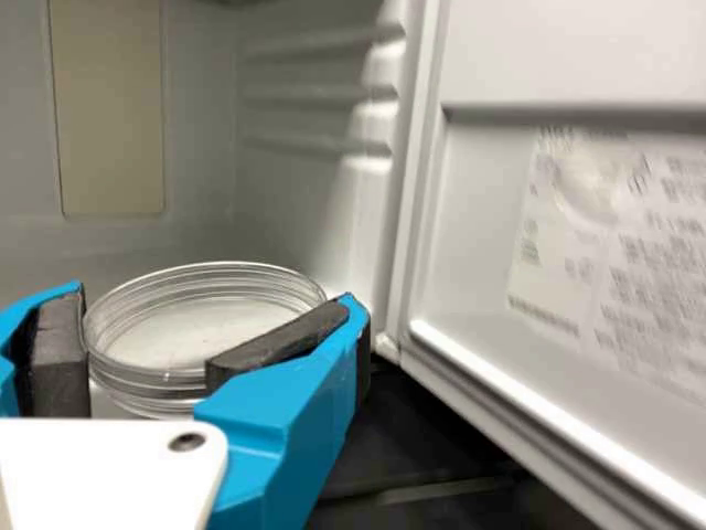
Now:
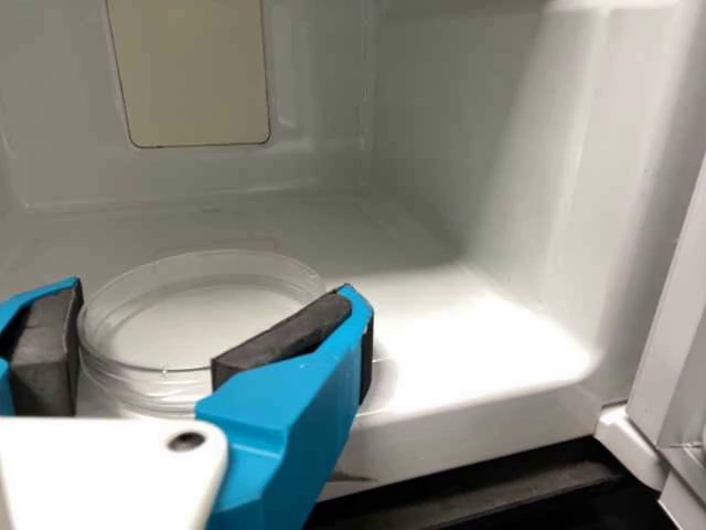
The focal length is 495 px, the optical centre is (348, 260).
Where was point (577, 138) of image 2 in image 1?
[356, 214]
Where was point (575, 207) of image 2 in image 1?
[358, 242]
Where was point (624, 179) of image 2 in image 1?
[375, 230]
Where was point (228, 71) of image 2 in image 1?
[138, 165]
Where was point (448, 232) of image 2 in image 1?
[294, 264]
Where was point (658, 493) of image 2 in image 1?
[399, 364]
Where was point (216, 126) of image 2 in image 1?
[126, 201]
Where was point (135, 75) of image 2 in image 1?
[69, 166]
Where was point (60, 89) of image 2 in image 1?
[12, 174]
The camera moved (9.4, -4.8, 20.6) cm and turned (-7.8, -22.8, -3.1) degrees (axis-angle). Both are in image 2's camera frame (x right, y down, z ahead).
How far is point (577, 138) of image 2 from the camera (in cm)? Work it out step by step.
Match in image 1: (356, 214)
Lens distortion: small
Without the rotation = (356, 214) rotated by (7.8, 22.8, 3.1) degrees = (574, 142)
Disparity in y = 142 - 138 = 4 px, too small to triangulate
Estimated depth ≈ 18.7 cm
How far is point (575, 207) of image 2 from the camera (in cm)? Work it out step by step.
Match in image 1: (358, 242)
Lens distortion: small
Without the rotation = (358, 242) rotated by (7.8, 22.8, 3.1) degrees = (573, 174)
Disparity in y = 174 - 207 = -33 px
Pixels from centre = 174 - 260 = -86 px
Depth = (focal length * move down - pixels from centre * move ahead) / disparity = (495 * (-4.8) - (-86) * 20.6) / (-33) = (-2376 - (-1771.6)) / (-33) = -604.4 / (-33) = 18.3 cm
